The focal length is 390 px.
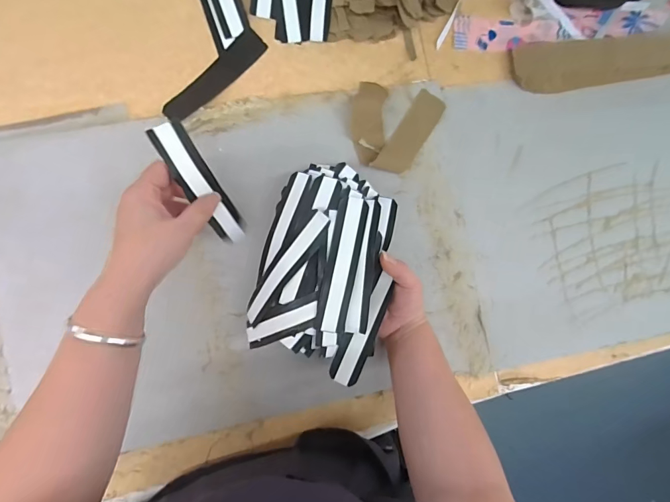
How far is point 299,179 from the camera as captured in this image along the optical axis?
1.386ft

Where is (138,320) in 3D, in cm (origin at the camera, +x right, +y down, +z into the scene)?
(-16.5, 5.8, 33.6)

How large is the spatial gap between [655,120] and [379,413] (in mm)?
520

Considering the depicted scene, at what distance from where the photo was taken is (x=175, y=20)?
17.85 inches

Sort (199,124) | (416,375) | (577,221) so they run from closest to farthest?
(416,375), (199,124), (577,221)

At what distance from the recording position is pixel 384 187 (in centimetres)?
47.3

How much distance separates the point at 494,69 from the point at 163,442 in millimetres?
603

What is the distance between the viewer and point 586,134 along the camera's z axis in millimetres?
493

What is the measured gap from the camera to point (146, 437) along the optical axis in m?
0.459

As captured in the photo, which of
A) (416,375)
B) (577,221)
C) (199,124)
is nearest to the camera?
(416,375)

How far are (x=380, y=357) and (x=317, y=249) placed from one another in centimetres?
17.5

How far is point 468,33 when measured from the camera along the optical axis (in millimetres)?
481

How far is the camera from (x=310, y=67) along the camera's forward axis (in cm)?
46.4

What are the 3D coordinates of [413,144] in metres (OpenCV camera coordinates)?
(0.097, -0.131, 0.475)

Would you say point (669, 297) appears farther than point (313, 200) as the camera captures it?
Yes

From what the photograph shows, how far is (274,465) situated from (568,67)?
1.915ft

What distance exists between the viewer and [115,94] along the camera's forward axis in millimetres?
451

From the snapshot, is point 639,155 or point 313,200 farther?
point 639,155

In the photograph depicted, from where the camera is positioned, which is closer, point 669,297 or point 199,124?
point 199,124

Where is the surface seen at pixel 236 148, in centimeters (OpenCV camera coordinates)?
(-11.3, -11.8, 45.6)

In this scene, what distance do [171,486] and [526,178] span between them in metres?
0.557

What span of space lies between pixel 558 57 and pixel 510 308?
0.318m

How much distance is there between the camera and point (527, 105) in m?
0.485
